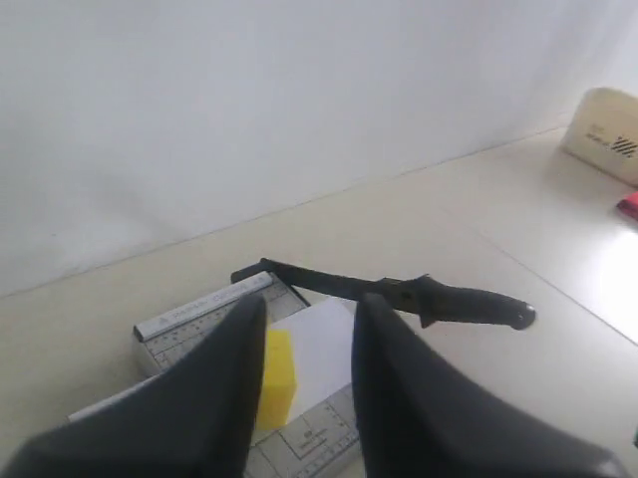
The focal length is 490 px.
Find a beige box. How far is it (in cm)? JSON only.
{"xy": [603, 134], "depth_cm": 112.4}
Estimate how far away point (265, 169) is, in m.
0.684
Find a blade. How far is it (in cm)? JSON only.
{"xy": [399, 292], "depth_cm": 46.1}
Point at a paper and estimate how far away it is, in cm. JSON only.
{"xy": [321, 344], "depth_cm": 53.2}
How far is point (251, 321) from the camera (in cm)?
9.8
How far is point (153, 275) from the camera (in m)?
0.617
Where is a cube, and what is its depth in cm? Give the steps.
Location: (277, 387)
Opposite edges: (273, 429), (285, 330)
Size in pixels = sqrt((285 - 273)^2 + (429 - 330)^2) = 100 px
True size: about 8.7 cm
Distance from the camera = focal length * true size / size in pixels = 490 * 8.7 / 100 = 42.6 cm
